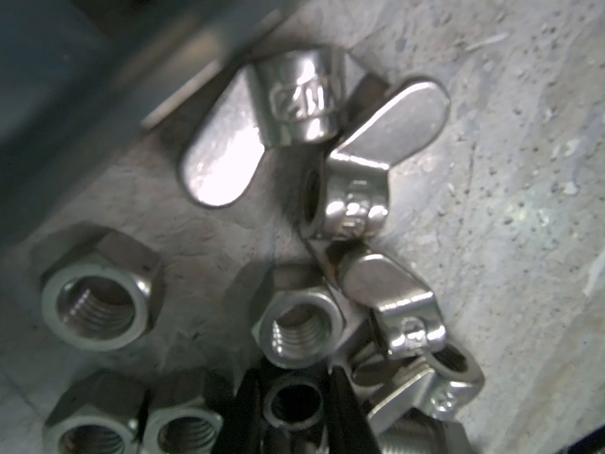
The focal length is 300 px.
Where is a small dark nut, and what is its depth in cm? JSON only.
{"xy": [293, 424], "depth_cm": 6.9}
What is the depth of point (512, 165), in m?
0.088
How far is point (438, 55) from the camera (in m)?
0.075
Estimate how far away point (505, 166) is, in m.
0.087
